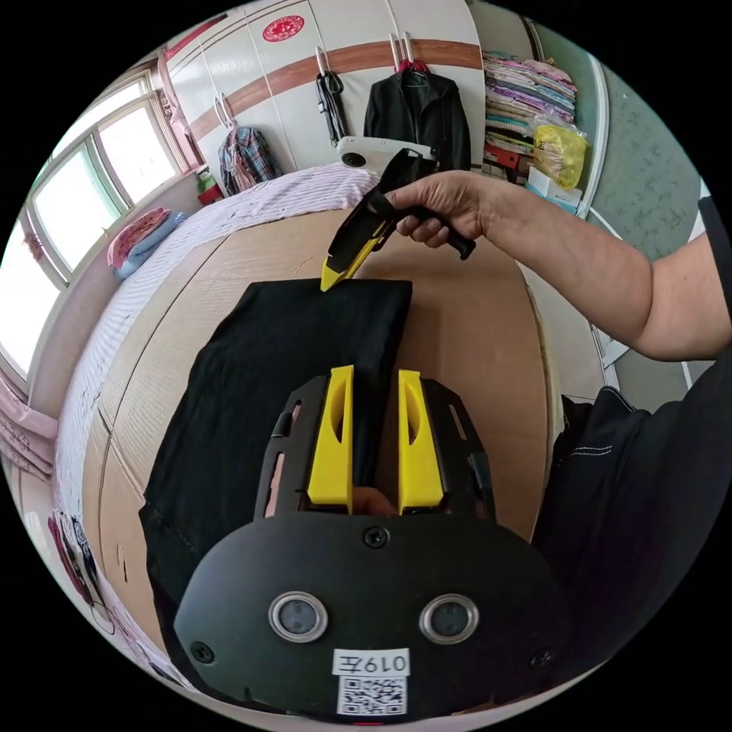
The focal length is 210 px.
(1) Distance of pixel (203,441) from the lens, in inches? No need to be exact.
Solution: Its depth is about 9 in.
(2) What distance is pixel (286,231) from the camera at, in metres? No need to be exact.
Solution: Maybe 0.50 m.
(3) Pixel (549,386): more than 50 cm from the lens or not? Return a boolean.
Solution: false
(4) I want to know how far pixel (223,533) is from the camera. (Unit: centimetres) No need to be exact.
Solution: Roughly 17 cm.
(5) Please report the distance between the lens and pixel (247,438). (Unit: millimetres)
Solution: 227 mm, roughly.
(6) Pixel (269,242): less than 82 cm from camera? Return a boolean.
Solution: true
